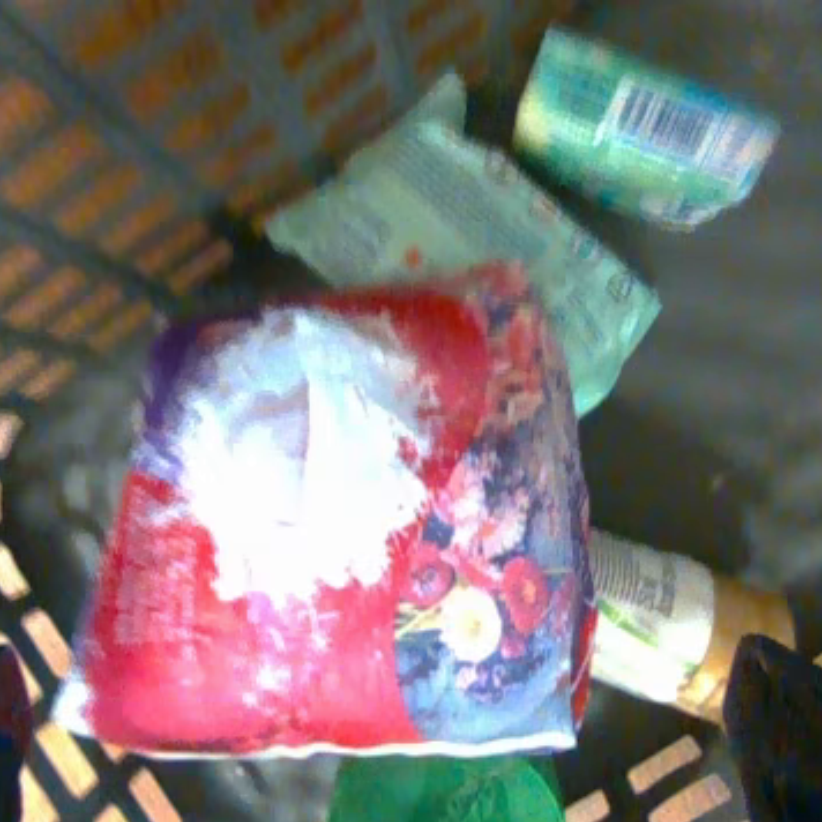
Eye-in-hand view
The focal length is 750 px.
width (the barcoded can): 4.5 cm
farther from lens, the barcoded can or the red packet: the barcoded can
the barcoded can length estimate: 7.5 cm
